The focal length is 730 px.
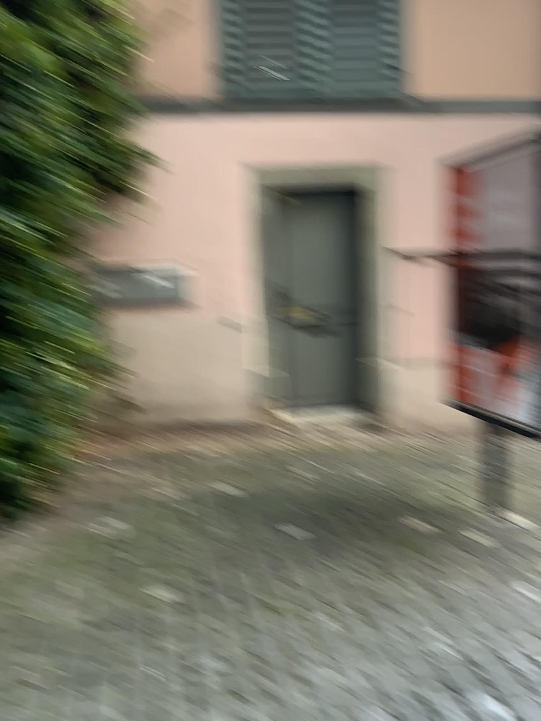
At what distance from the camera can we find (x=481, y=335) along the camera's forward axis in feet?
12.1

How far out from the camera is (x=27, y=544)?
3.35m

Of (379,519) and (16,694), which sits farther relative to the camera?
(379,519)

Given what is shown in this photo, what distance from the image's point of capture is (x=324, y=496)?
412cm

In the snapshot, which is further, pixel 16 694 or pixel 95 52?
pixel 95 52

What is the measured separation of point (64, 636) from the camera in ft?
8.17

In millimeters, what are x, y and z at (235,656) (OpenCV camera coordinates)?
(-114, 971, 2354)

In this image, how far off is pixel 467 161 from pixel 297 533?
2.05m

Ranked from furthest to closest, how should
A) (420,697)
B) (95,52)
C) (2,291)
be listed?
(95,52) > (2,291) > (420,697)

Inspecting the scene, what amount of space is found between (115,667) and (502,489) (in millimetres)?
2717

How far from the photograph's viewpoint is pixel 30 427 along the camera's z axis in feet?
12.4

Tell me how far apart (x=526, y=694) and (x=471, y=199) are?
2.38 m

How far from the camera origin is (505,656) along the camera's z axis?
7.71 ft

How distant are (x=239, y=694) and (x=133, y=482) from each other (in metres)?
2.33

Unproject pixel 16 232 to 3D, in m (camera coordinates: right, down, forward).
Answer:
(-1.31, -0.65, 3.77)

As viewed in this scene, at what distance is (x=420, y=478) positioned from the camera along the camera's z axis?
4.46 metres

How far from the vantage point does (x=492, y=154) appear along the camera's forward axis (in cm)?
352

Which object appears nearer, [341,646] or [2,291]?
[341,646]

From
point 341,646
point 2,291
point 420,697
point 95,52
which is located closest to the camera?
point 420,697

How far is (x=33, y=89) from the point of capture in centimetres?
373

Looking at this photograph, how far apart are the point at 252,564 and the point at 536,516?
5.31 feet

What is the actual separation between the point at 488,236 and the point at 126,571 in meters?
2.30

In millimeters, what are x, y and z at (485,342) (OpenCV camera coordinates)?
(1087, -91, 3663)
